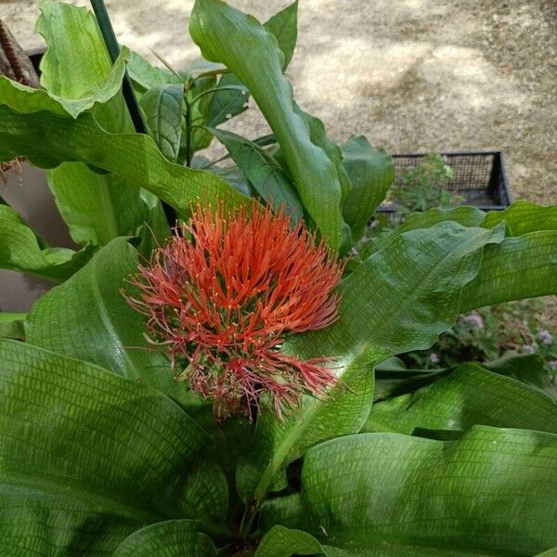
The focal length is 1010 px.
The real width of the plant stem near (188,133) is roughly 0.6 cm.
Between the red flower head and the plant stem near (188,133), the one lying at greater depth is the plant stem.
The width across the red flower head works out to 16.6 cm.
